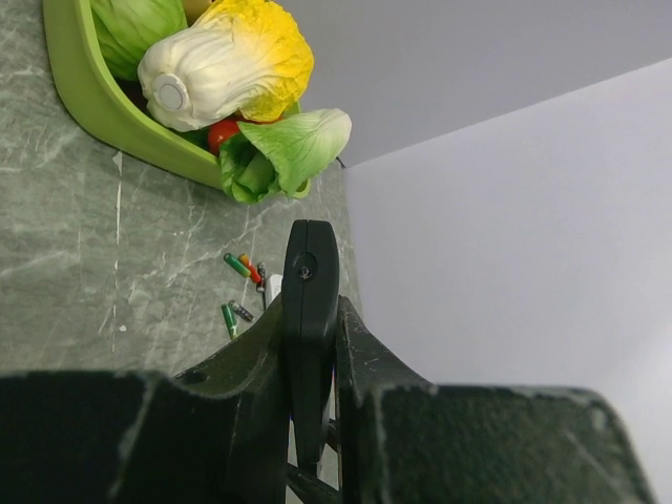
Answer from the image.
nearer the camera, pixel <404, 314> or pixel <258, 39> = pixel <258, 39>
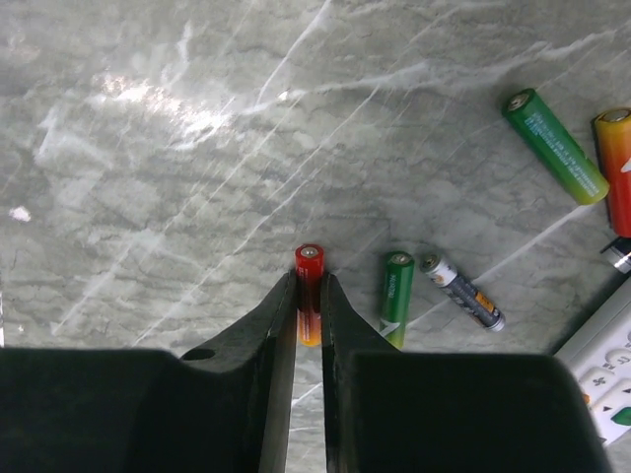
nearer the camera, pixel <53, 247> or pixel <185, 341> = pixel <53, 247>
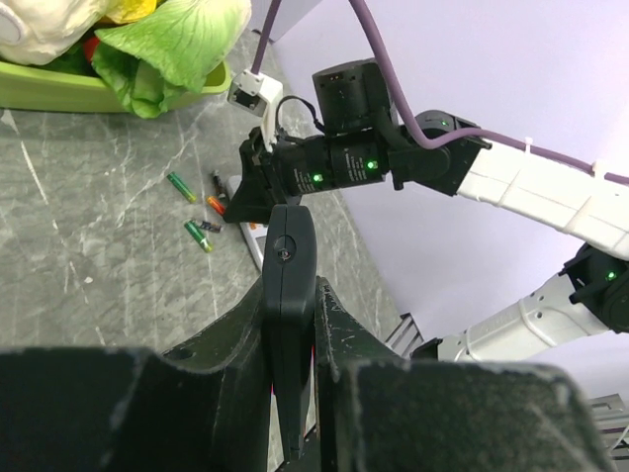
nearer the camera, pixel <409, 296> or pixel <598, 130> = pixel <598, 130>
